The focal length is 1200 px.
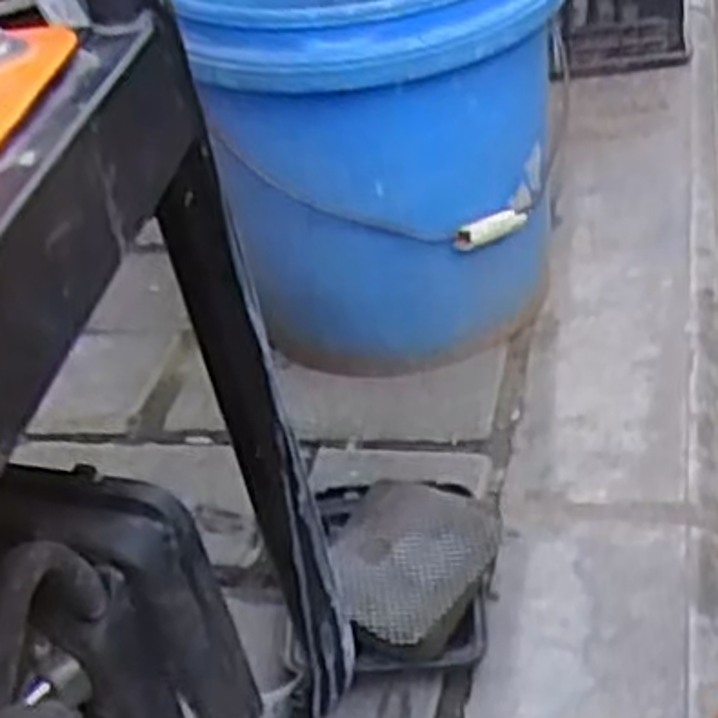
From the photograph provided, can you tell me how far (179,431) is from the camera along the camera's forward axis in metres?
0.852

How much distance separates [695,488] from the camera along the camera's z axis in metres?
0.719

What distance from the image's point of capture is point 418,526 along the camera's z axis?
2.193 feet

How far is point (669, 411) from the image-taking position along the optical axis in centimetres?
77.1

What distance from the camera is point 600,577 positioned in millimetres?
666

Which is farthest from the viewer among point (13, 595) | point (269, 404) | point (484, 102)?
point (484, 102)

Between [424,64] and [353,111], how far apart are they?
51 mm

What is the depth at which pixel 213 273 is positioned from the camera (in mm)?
435

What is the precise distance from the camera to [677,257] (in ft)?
3.024

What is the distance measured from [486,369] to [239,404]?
0.395m

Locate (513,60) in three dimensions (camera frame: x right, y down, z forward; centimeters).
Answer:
(9.5, -18.0, 74.3)

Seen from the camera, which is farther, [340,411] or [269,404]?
[340,411]

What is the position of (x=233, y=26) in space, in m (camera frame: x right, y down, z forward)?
(-0.070, -0.190, 0.724)

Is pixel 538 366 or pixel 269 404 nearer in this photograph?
pixel 269 404

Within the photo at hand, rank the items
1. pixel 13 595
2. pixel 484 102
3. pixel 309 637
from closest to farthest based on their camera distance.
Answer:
pixel 13 595 → pixel 309 637 → pixel 484 102

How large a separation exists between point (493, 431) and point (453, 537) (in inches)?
5.94

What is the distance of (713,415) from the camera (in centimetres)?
78.9

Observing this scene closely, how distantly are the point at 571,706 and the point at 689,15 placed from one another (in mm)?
890

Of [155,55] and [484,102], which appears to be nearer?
[155,55]

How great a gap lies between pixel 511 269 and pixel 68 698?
20.30 inches

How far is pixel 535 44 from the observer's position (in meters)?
0.753

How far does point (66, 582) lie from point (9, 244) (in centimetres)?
12.1

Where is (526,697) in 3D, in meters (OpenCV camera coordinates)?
(0.087, 0.177, 0.612)
